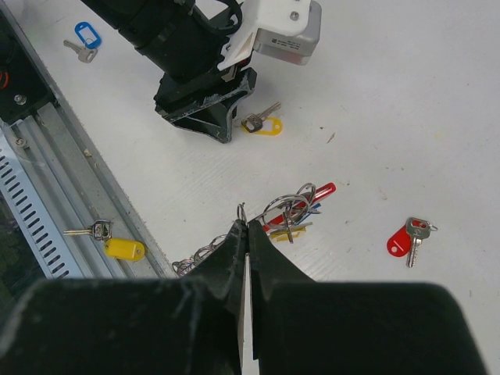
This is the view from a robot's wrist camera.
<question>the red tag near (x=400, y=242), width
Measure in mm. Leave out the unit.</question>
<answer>28</answer>
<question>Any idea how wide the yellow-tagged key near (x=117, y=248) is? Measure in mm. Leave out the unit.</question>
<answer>22</answer>
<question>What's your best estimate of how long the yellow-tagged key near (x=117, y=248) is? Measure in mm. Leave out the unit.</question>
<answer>47</answer>
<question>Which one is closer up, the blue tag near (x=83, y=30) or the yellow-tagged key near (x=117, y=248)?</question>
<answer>yellow-tagged key</answer>
